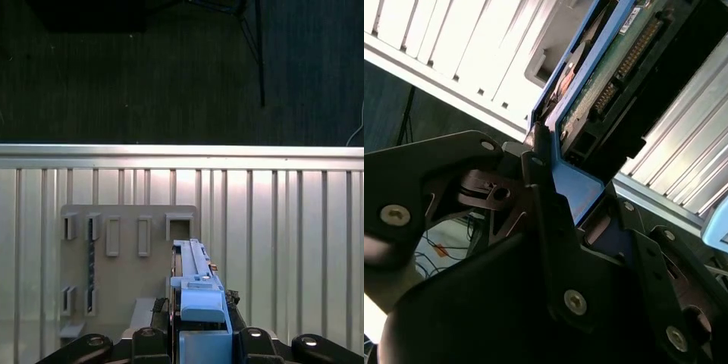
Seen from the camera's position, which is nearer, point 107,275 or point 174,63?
point 107,275

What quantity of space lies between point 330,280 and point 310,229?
0.09 metres

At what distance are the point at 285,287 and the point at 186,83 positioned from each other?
103.1 centimetres

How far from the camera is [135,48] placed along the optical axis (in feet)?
4.25

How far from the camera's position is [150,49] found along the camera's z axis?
4.254 ft

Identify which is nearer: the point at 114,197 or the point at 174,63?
the point at 114,197

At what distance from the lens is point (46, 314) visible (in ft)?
1.48

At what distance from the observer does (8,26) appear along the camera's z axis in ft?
4.18

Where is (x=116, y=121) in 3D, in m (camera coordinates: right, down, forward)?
(-0.281, -0.261, 1.282)

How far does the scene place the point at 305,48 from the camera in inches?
52.53

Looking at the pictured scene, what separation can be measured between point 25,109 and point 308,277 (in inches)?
50.07

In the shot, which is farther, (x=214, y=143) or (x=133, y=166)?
(x=214, y=143)

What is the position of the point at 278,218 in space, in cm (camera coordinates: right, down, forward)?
(15.1, 5.6, 47.0)

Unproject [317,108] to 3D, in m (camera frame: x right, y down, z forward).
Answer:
(0.599, -0.322, 1.325)

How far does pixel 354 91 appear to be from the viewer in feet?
4.39

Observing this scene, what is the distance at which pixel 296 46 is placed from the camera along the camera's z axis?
133.2 centimetres

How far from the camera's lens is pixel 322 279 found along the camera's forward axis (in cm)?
46.9

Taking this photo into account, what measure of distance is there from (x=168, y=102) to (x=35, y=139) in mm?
590

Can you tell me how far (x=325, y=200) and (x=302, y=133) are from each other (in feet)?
3.04

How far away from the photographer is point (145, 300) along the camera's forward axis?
44.5 cm

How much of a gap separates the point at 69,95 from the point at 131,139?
33.0cm
